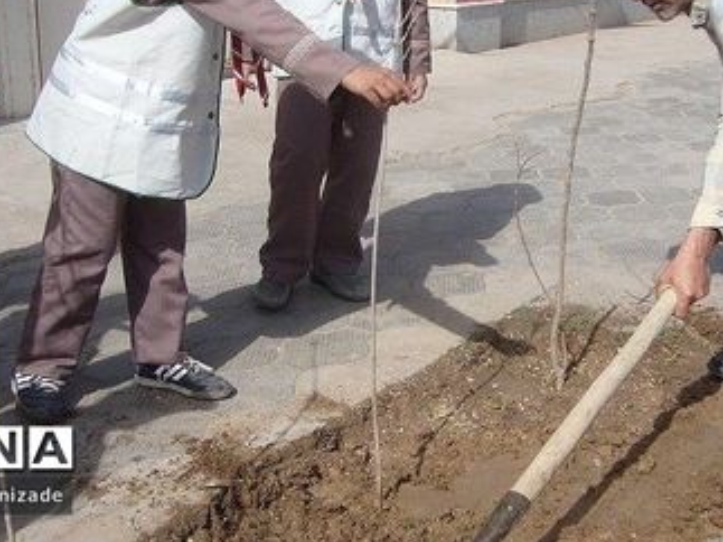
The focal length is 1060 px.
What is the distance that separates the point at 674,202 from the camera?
5.28 metres

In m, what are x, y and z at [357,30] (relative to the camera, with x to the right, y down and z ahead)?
(-0.02, -0.82, 3.60)

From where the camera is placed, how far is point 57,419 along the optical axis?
305cm

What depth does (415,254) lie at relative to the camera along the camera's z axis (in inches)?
179

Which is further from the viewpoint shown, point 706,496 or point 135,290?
point 135,290

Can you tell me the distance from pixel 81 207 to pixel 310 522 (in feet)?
3.36

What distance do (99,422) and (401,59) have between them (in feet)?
5.39

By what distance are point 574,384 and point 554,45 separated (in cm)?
864

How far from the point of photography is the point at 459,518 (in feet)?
8.56

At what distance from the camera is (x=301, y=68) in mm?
2553

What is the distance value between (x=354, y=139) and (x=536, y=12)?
27.2ft

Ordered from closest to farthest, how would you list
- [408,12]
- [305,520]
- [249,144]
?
[305,520], [408,12], [249,144]

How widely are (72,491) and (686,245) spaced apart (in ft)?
5.36

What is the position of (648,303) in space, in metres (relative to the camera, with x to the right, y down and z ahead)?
(1.07, 0.12, 3.94)

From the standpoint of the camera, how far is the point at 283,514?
8.68ft

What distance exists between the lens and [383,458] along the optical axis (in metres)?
2.89

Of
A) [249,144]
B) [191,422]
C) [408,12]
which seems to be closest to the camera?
[191,422]

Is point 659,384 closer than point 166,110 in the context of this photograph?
No

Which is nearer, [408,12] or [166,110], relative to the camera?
[166,110]

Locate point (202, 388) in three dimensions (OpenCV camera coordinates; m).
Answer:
(-0.47, 0.34, 3.20)

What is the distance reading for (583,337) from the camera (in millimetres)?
3636

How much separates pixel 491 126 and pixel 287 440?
4508 millimetres

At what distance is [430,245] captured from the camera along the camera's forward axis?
15.3ft
